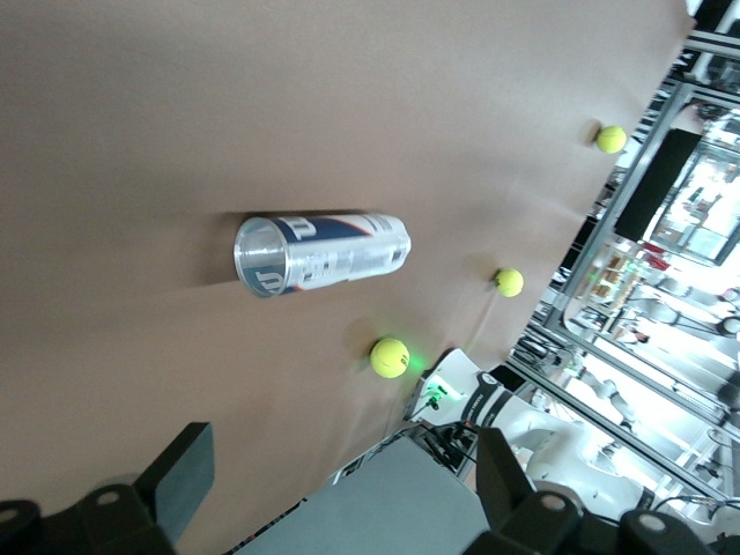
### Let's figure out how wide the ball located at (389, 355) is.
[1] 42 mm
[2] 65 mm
[2]

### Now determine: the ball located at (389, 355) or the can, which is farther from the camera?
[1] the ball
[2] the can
[1]

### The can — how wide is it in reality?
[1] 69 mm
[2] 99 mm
[1]

